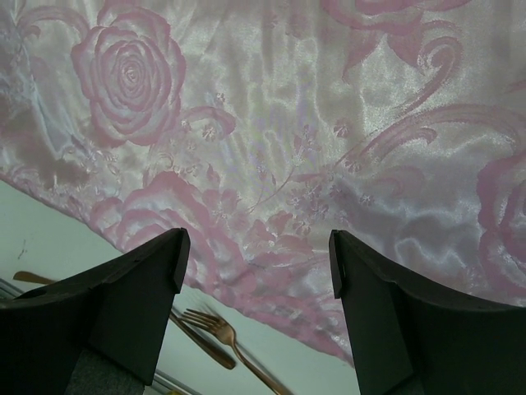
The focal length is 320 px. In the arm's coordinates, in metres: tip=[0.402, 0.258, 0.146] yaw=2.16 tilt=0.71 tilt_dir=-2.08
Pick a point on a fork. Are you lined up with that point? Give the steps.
Fork: at (214, 325)
Going straight down, the gripper lands at: (318, 185)
Offset right in the picture ≈ -0.106 m
Offset up in the picture ≈ -0.161 m
Picture right, in the arm's axes = (cos(yaw), sin(yaw)) = (cos(2.16), sin(2.16)) = (-0.556, 0.831)
Picture up, in the arm's axes = (-sin(yaw), cos(yaw)) = (-0.831, -0.556)
Move = offset right × picture right + offset up × picture up = -0.106 × (-0.556, 0.831) + (-0.161) × (-0.831, -0.556) = (0.193, 0.001) m
New position = tip + move = (0.402, 0.258) + (0.193, 0.001) = (0.595, 0.259) m
Distance to move = √(0.193² + 0.001²) = 0.193 m
Lined up (within 0.02 m)? 0.193 ≥ 0.02, so no
